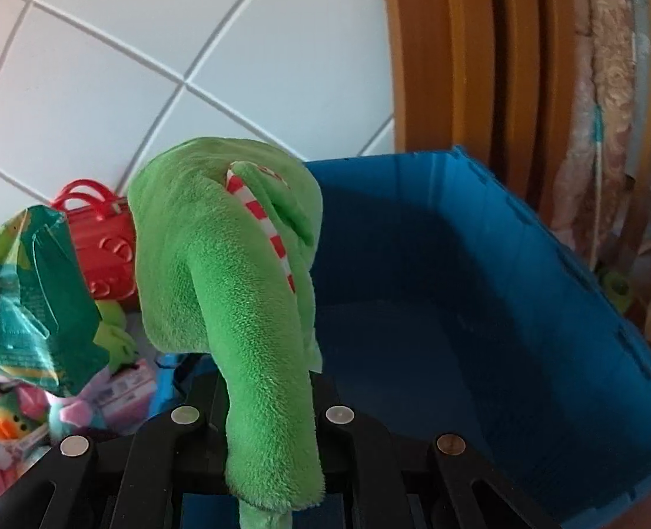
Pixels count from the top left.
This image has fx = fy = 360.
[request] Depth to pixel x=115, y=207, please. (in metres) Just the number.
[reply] 0.626
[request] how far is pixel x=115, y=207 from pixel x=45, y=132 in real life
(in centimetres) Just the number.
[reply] 28.1
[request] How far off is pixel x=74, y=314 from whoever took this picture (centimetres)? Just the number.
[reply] 15.1
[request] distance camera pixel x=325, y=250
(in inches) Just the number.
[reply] 25.9
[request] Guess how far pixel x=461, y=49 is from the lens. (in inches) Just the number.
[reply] 23.2
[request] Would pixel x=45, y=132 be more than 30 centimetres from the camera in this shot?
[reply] Yes.
